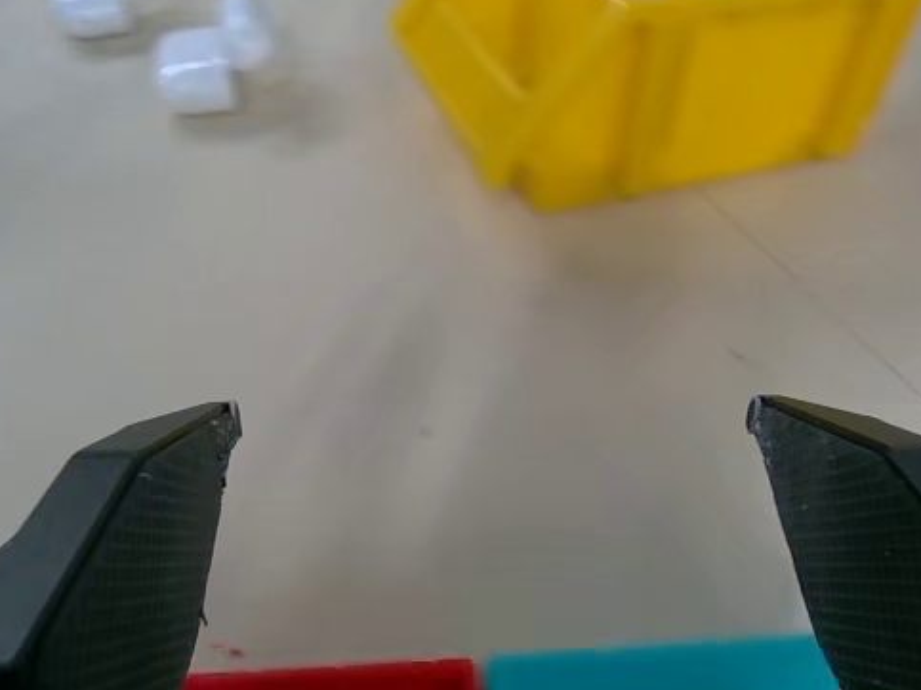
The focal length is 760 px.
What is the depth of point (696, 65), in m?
0.246
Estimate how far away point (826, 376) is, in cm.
24.0
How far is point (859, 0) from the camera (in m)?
0.255
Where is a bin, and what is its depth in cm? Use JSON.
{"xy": [681, 50], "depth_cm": 23.9}
